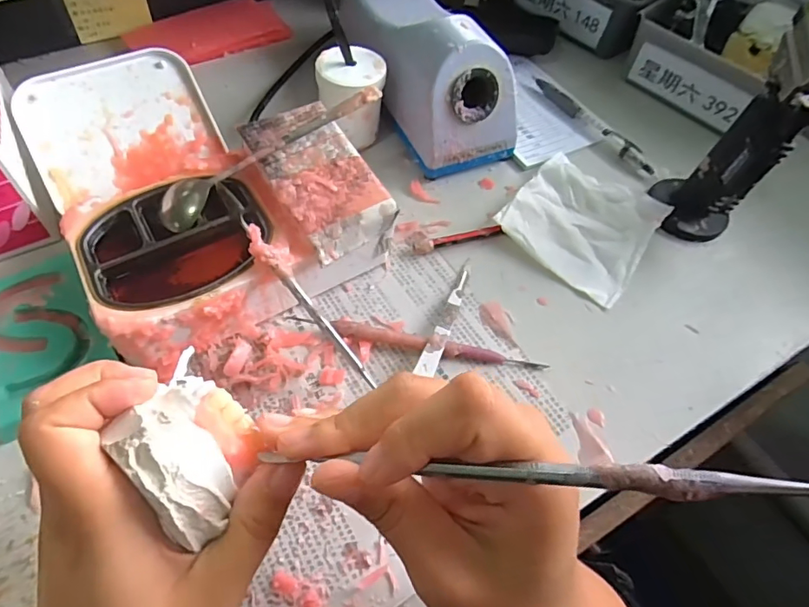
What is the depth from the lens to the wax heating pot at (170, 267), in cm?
33.3
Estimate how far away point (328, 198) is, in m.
0.326
